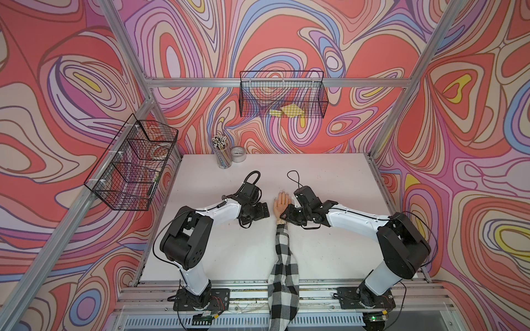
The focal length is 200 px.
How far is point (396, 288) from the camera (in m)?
0.783
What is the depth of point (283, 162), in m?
1.205
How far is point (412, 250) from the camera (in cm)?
47.3
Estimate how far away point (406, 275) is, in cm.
46.2
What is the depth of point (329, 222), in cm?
63.4
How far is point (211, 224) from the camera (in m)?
0.498
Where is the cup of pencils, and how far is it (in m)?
(223, 154), 1.085 m
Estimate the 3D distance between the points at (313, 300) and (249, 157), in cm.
79.2
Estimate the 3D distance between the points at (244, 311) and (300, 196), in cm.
46.4
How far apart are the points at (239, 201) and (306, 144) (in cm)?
69.1
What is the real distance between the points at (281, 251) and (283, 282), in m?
0.110
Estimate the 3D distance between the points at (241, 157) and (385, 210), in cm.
81.2
